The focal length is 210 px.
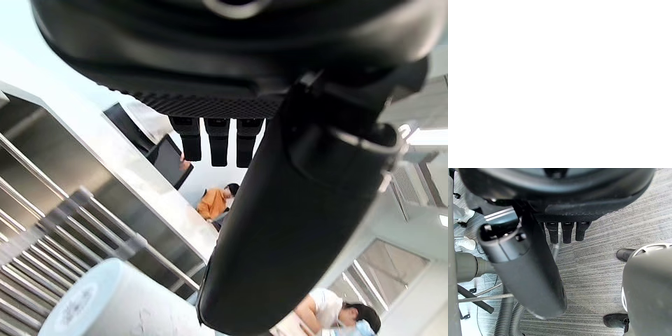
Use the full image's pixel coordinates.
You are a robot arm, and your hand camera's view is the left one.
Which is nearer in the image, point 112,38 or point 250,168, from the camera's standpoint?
point 112,38

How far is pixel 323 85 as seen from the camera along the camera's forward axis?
45mm

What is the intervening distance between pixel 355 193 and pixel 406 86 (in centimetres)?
2.5

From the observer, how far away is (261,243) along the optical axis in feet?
0.20

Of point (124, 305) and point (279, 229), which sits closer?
point (279, 229)

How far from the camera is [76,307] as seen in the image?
0.532 ft

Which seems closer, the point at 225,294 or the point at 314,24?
the point at 314,24

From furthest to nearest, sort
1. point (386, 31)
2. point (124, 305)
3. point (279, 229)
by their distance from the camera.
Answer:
point (124, 305) > point (279, 229) > point (386, 31)

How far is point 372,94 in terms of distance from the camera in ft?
0.15

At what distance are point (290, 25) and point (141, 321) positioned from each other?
7.62 inches

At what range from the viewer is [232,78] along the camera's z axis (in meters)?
0.05

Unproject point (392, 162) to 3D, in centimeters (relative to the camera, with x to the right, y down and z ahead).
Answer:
(3.6, -0.3, 4.8)

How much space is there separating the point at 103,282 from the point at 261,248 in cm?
16.9

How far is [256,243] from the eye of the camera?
6.2cm

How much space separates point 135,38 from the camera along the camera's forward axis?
0.04 m

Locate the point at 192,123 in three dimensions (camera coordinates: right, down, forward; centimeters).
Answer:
(-2.5, -3.2, 12.5)

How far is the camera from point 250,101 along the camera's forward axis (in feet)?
0.21

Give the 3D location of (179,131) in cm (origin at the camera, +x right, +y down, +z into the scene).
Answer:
(-3.5, -3.0, 13.6)

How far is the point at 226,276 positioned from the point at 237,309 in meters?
0.02

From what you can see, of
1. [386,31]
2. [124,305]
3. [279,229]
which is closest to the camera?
[386,31]

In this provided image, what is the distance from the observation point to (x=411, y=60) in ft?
0.13

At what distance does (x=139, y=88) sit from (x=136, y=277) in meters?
0.17

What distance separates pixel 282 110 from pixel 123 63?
3.7 cm
